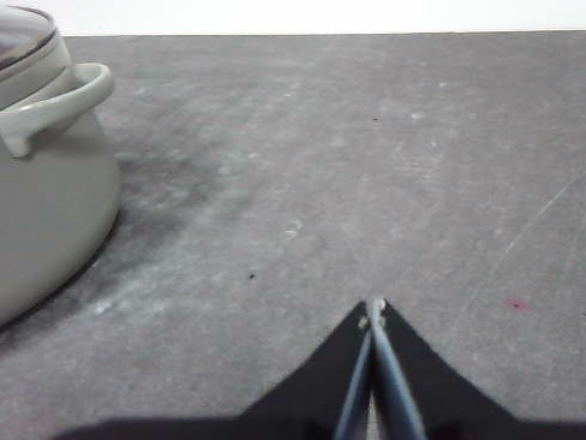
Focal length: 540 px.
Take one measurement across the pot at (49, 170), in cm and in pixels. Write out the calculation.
Real size ≈ 17.0 cm
Edge pixels: (49, 17), (49, 292)
Size in pixels = 292 - 17 = 275 px
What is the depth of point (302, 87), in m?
0.599
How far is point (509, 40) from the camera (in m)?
0.686
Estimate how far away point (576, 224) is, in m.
0.351
